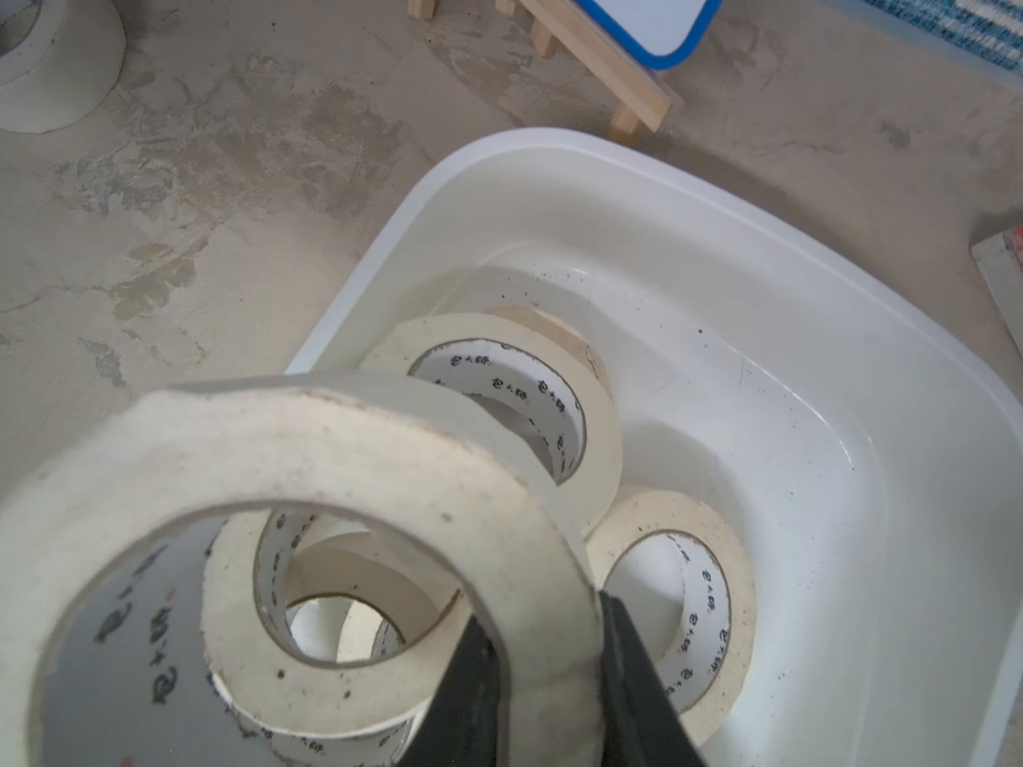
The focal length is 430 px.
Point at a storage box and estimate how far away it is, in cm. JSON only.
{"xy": [841, 411], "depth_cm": 27.5}
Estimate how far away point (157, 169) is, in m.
0.303
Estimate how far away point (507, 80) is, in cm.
31.7
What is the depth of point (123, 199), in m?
0.300
